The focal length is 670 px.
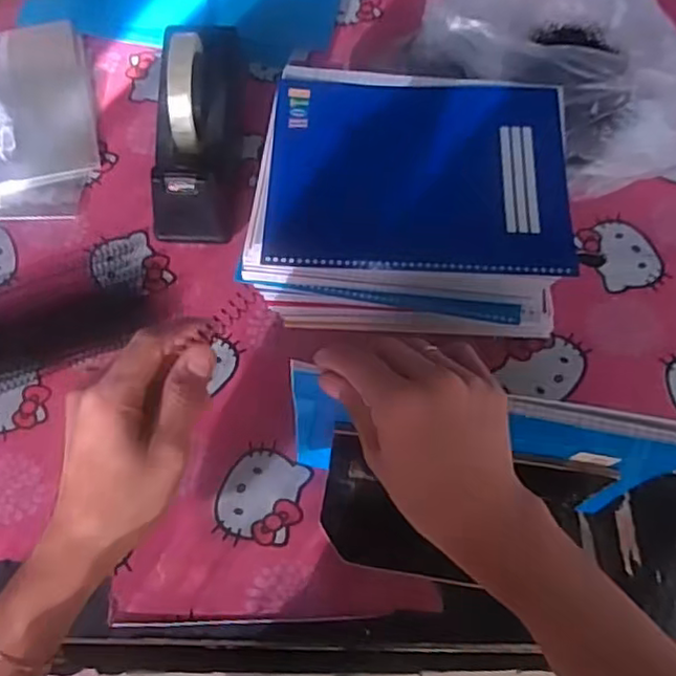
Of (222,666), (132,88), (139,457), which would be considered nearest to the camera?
(139,457)

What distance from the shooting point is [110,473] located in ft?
1.070

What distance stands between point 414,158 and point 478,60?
0.562 ft

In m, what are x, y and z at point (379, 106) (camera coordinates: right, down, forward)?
(0.035, -0.209, 0.639)

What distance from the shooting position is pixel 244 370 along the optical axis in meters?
0.628

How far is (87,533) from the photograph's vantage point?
1.067 feet

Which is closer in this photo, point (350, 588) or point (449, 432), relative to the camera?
point (449, 432)

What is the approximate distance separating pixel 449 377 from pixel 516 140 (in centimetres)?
34.2

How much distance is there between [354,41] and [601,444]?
0.589 m

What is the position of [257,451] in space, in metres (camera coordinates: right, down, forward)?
(-0.074, 0.103, 0.588)

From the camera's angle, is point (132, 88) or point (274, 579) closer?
point (274, 579)

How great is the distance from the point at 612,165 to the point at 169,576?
57.0 cm

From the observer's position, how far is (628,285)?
0.688 m

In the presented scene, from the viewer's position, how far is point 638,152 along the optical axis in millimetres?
685

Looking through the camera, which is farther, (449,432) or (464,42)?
(464,42)

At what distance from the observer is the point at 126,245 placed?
2.266 feet

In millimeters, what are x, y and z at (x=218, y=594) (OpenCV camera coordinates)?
(-100, 214, 531)

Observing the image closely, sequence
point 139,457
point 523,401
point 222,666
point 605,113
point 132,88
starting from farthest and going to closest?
point 132,88 → point 605,113 → point 222,666 → point 523,401 → point 139,457

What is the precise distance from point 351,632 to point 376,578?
50mm

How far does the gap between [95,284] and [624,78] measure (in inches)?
21.32

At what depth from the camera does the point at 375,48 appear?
2.712ft

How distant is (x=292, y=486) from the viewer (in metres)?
0.574

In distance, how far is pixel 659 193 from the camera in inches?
29.21
